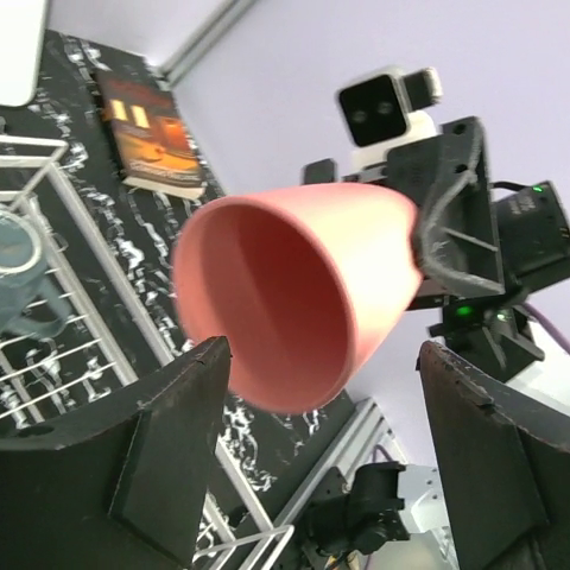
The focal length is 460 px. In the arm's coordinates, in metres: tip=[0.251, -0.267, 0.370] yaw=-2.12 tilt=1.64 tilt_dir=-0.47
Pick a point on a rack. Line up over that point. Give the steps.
Rack: at (99, 361)
Where the gripper would land: (325, 349)
Gap right in the picture ≈ 0.051 m (as if seen from straight overhead; perspective puts the point's pixel left of the landing spot)
Gap up in the picture ≈ 0.201 m (as if seen from straight overhead; perspective puts the point's pixel below the landing spot)
Picture right, in the arm's axes = (cos(yaw), sin(yaw)) = (cos(-2.12), sin(-2.12)) = (-0.522, -0.853)
Picture up, in the arm's axes = (-sin(yaw), cos(yaw)) = (0.853, -0.522)
Move = gap right × picture right + gap up × picture up = 0.051 × (-0.522, -0.853) + 0.201 × (0.853, -0.522) = (0.145, -0.148) m
New position = tip + move = (0.251, -0.267) + (0.145, -0.148) = (0.396, -0.415) m
Length of the move = √(0.145² + (-0.148)²) = 0.207 m
Lined up to begin with (within 0.02 m)? 0.207 ≥ 0.02, so no
